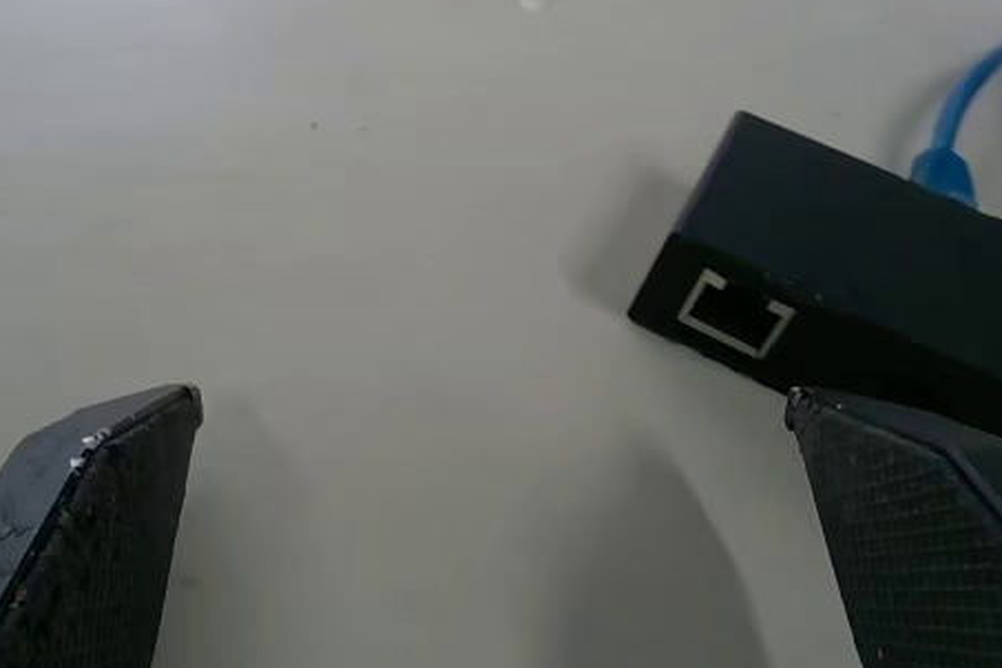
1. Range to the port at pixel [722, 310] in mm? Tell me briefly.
About 132 mm from the camera.
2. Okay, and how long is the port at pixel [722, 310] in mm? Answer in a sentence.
My estimate is 15 mm.
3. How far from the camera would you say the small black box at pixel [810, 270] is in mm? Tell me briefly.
Around 126 mm.
